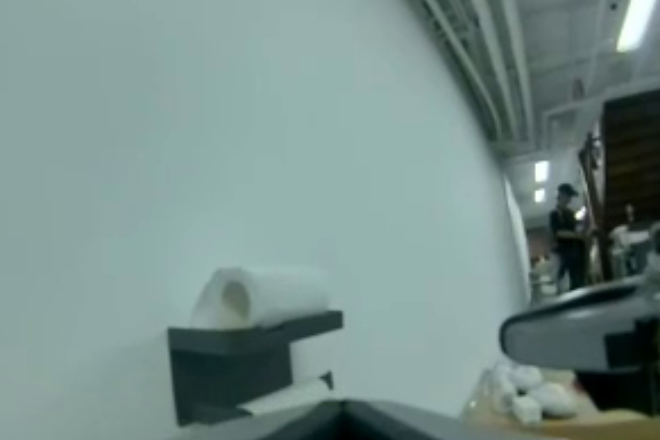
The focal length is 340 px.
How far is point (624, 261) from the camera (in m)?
2.747
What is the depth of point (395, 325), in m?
0.717
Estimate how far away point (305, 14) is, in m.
0.625
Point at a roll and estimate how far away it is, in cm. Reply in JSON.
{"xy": [243, 295], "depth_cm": 28.7}
